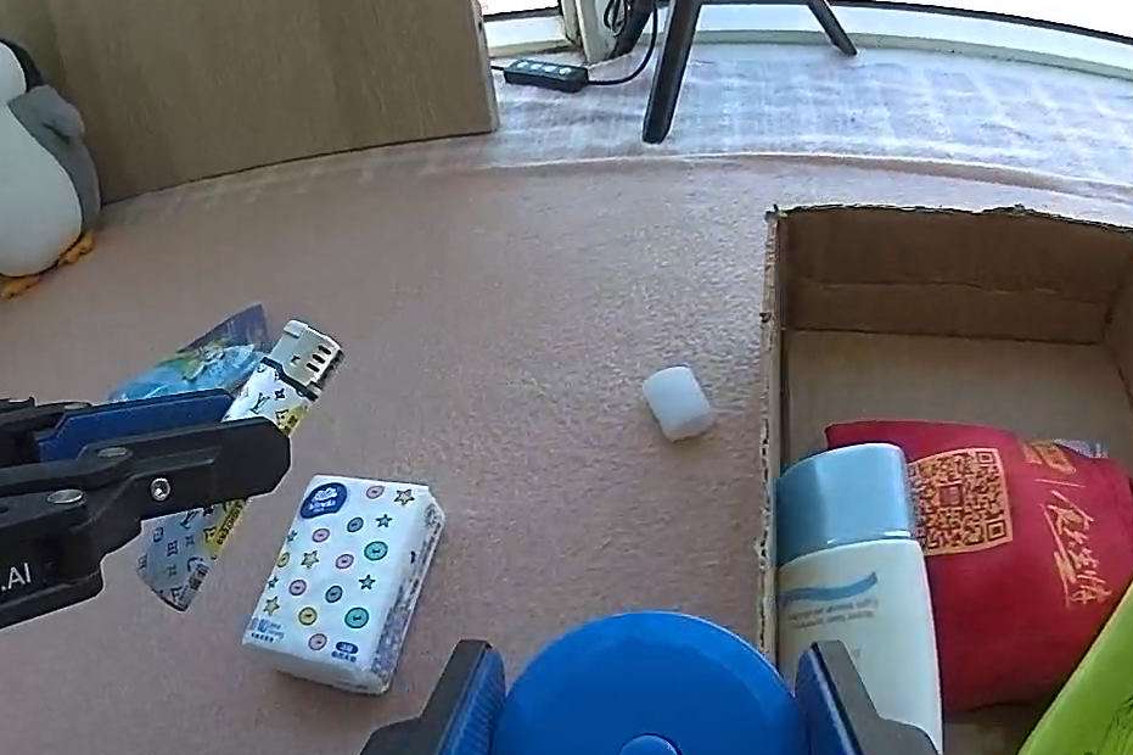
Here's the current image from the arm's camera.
How far off is the light-blue cap from whoever took this picture in millimeters?
Answer:
~207 mm.
What's the overall length of the light-blue cap in millimeters?
Answer:
~40 mm.
Is the cardboard box or the QR code the nearer one?
Answer:
The QR code.
